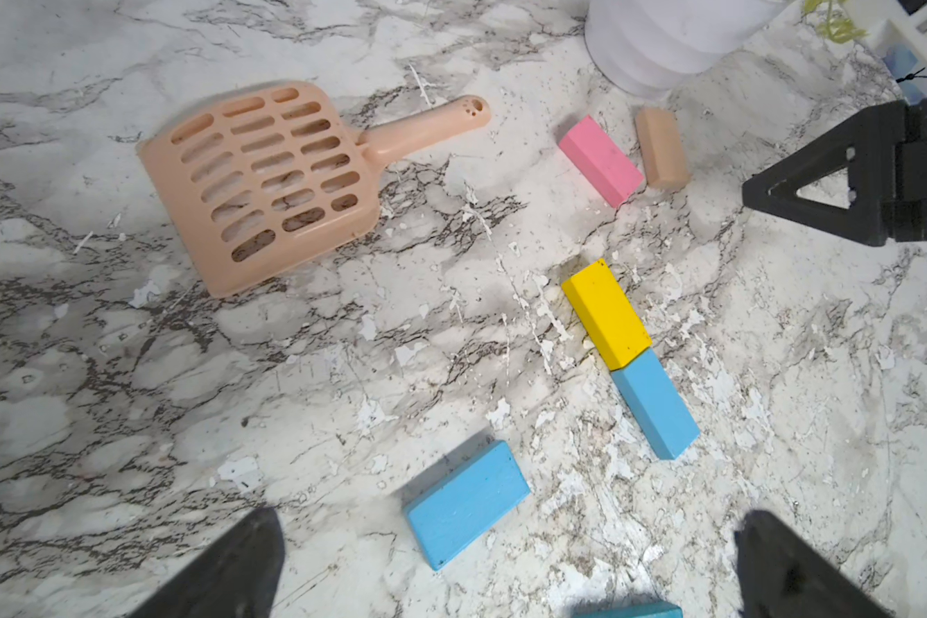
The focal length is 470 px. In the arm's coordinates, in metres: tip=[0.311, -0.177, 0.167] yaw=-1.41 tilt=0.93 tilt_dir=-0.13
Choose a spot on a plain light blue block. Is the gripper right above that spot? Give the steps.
Plain light blue block: at (460, 508)
Going straight down, the gripper lands at: (391, 499)
Offset right in the picture ~ 0.031 m
Offset up in the picture ~ -0.003 m
Picture right, in the arm's axes = (cos(yaw), sin(yaw)) = (cos(-1.41), sin(-1.41)) = (0.160, -0.987)
Picture up, in the arm's axes = (-sin(yaw), cos(yaw)) = (0.987, 0.160)
Move = offset right * picture right + offset up * picture up = 0.031 * (0.160, -0.987) + (-0.003) * (0.987, 0.160) = (0.002, -0.031) m
Goal = tip + move = (0.311, -0.177) + (0.002, -0.031) = (0.313, -0.208) m
Distance to move = sqrt(0.002**2 + (-0.031)**2) = 0.031 m
Lined up (within 0.02 m)? 0.031 >= 0.02, so no
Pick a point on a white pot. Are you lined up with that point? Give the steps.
White pot: at (673, 14)
Going straight down, the gripper lands at: (391, 499)
Offset right in the picture ~ 0.143 m
Offset up in the picture ~ 0.270 m
Picture right, in the arm's axes = (cos(yaw), sin(yaw)) = (cos(-1.41), sin(-1.41)) = (0.160, -0.987)
Picture up, in the arm's axes = (-sin(yaw), cos(yaw)) = (0.987, 0.160)
Move = offset right * picture right + offset up * picture up = 0.143 * (0.160, -0.987) + 0.270 * (0.987, 0.160) = (0.289, -0.098) m
Goal = tip + move = (0.311, -0.177) + (0.289, -0.098) = (0.600, -0.275) m
Distance to move = sqrt(0.289**2 + (-0.098)**2) = 0.305 m
Lined up (within 0.02 m)? 0.305 >= 0.02, so no
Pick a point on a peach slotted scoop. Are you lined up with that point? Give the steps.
Peach slotted scoop: at (266, 175)
Going straight down, the gripper lands at: (391, 499)
Offset right in the picture ~ -0.079 m
Offset up in the picture ~ 0.139 m
Picture right, in the arm's axes = (cos(yaw), sin(yaw)) = (cos(-1.41), sin(-1.41)) = (0.160, -0.987)
Picture up, in the arm's axes = (-sin(yaw), cos(yaw)) = (0.987, 0.160)
Move = offset right * picture right + offset up * picture up = -0.079 * (0.160, -0.987) + 0.139 * (0.987, 0.160) = (0.125, 0.100) m
Goal = tip + move = (0.311, -0.177) + (0.125, 0.100) = (0.436, -0.077) m
Distance to move = sqrt(0.125**2 + 0.100**2) = 0.160 m
Lined up (within 0.02 m)? 0.160 >= 0.02, so no
